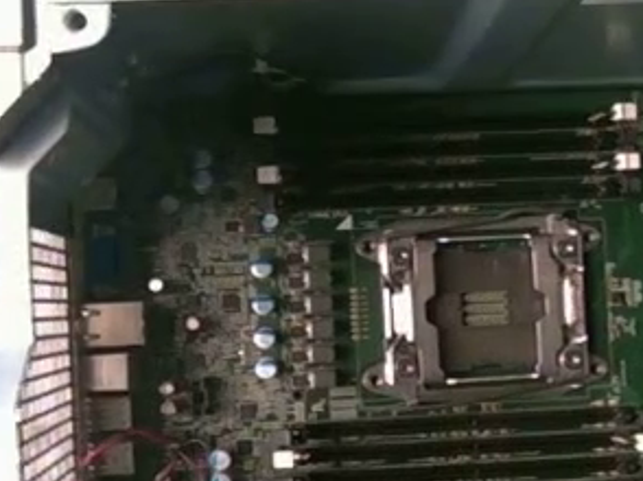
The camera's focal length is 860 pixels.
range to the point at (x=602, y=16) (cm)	28.5
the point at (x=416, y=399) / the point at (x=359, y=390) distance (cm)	2.4
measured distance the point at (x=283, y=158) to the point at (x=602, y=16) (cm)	13.8
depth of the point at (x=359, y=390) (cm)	35.9
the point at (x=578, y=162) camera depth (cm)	36.6
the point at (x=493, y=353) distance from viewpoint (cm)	36.0
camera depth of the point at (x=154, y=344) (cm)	35.8
